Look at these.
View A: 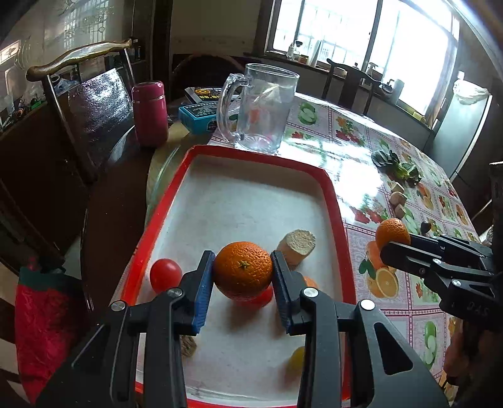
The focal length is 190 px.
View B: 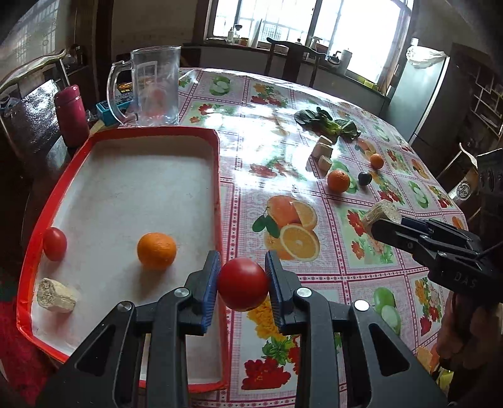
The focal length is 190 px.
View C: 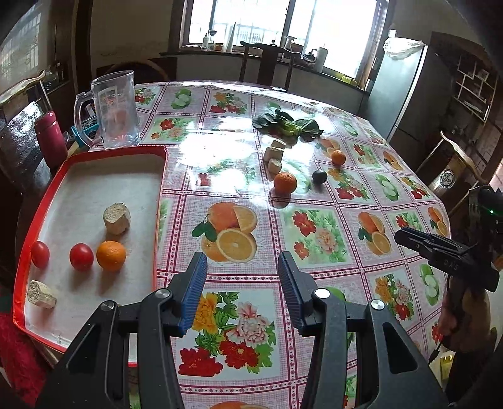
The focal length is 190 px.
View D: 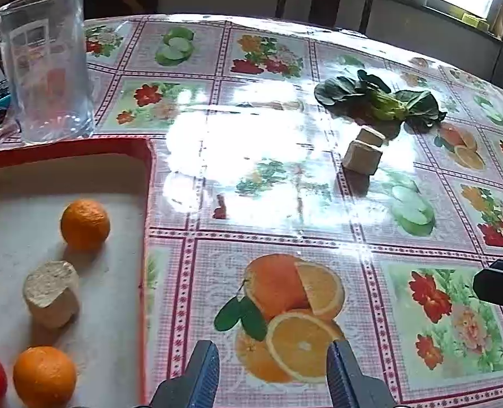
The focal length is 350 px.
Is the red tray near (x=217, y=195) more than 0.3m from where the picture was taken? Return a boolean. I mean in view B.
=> False
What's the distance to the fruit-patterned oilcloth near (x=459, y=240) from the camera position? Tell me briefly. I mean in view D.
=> The fruit-patterned oilcloth near (x=459, y=240) is at a depth of 0.270m.
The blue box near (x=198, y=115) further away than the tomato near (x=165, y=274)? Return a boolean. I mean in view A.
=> True
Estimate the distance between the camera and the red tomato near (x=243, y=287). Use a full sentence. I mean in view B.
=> The red tomato near (x=243, y=287) appears at a camera distance of 0.095m.
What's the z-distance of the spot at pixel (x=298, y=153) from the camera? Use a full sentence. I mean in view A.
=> Along the camera's viewing axis, the spot at pixel (x=298, y=153) is 0.350m out.
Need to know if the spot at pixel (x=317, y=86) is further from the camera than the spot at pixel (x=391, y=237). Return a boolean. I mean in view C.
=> True
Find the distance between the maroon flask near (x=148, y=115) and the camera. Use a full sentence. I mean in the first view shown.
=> Looking through the camera, the maroon flask near (x=148, y=115) is about 0.306m away.
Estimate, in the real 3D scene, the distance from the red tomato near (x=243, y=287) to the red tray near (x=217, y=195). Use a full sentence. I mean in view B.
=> From the red tomato near (x=243, y=287) to the red tray near (x=217, y=195) it is 0.123m.
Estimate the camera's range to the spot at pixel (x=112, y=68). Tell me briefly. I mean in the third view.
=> The spot at pixel (x=112, y=68) sits 1.092m from the camera.
